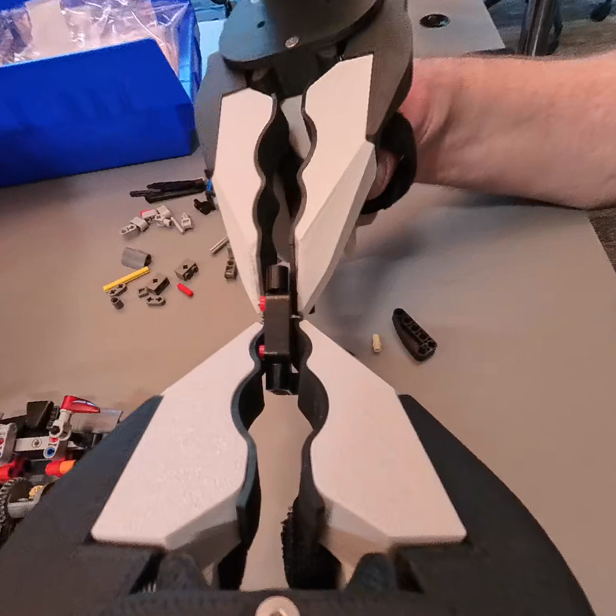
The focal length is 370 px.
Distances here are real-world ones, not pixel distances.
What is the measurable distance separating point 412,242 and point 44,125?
34.2 cm

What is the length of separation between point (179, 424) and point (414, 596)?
5.7 centimetres

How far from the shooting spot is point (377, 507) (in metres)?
0.064

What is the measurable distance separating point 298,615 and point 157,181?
0.404 meters

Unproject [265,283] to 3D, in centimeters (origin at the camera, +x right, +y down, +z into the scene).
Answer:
(-1.6, -0.7, 13.5)

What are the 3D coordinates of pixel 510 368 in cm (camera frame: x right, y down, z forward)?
(12.8, 4.2, 24.9)

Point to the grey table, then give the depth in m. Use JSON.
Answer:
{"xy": [462, 399], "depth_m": 0.237}

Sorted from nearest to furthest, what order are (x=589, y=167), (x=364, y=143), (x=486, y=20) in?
(x=364, y=143), (x=589, y=167), (x=486, y=20)

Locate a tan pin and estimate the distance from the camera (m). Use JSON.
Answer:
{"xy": [376, 343], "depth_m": 0.257}

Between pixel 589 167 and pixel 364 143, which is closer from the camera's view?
pixel 364 143

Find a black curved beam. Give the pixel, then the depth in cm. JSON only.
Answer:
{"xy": [414, 334], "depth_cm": 25.8}

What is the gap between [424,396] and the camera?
0.784ft

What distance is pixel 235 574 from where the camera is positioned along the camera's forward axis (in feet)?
0.588

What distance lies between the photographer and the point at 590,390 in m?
0.238

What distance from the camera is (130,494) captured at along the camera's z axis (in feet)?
0.207

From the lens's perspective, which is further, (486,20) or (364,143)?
(486,20)

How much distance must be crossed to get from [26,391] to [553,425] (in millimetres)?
350

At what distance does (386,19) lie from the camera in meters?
0.165

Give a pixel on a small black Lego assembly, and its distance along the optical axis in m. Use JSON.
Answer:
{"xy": [278, 343], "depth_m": 0.119}

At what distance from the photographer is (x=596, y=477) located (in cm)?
20.7

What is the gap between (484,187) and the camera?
31.2cm
